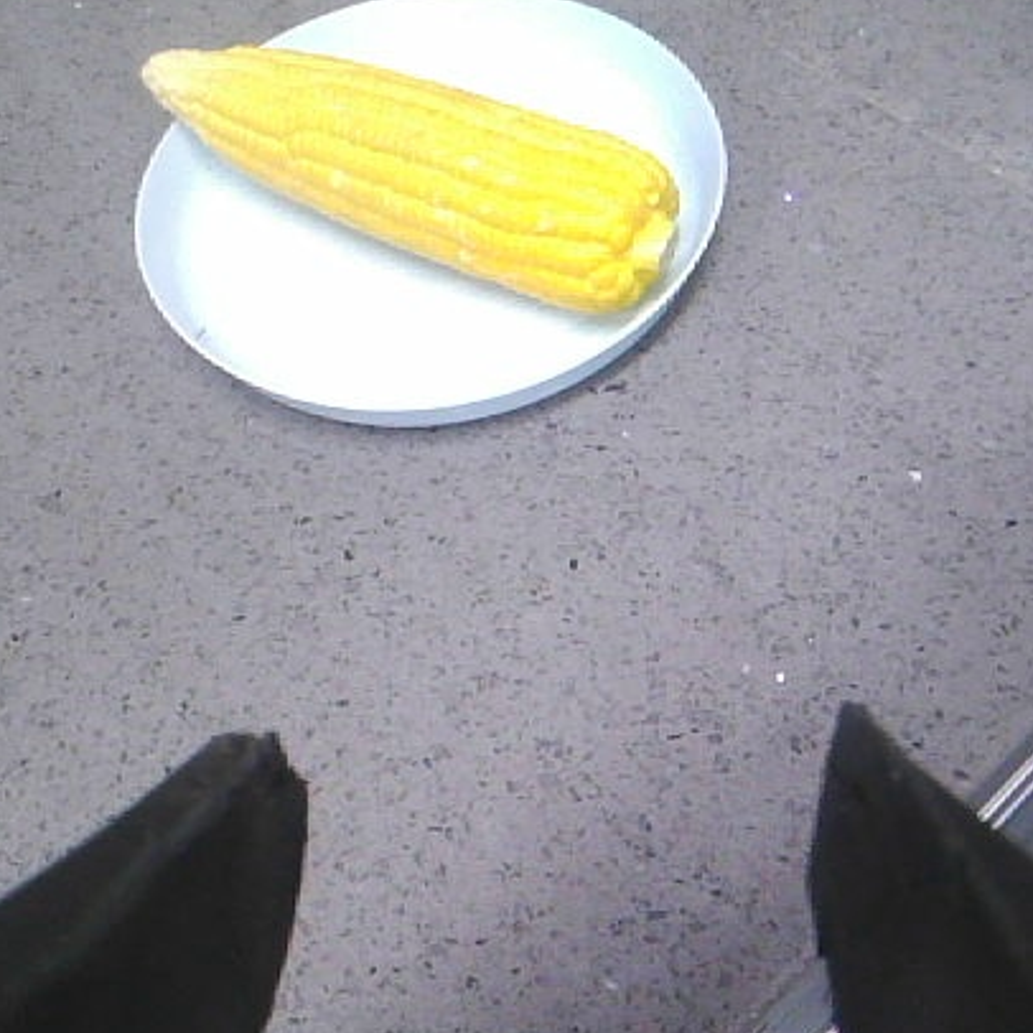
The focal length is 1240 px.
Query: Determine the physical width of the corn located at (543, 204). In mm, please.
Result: 47 millimeters
